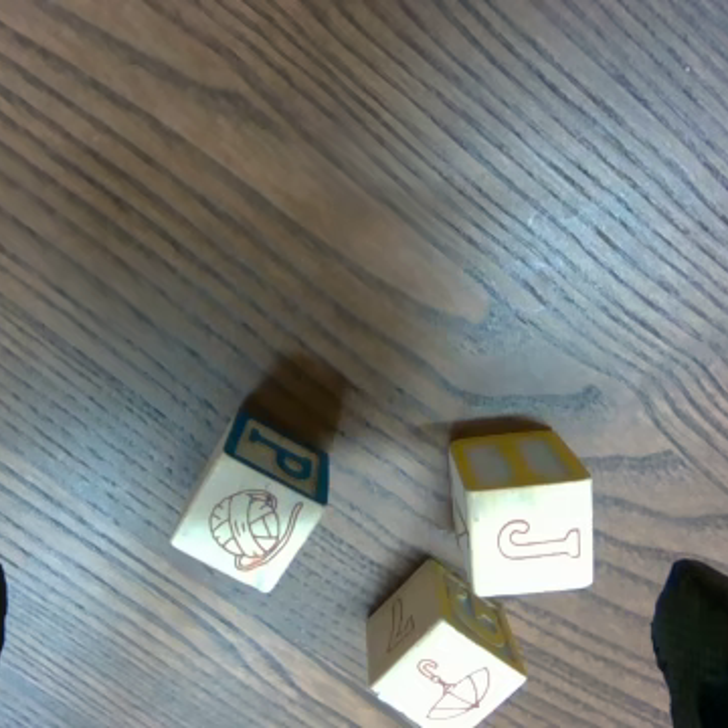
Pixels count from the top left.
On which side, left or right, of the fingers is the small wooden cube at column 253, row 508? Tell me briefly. My answer: left.
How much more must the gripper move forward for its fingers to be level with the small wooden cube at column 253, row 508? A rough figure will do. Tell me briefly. 6cm along the approach axis.
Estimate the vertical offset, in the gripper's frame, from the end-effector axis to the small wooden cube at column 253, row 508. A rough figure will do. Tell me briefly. It's 3cm down.
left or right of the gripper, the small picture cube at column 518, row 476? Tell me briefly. I'm going with right.
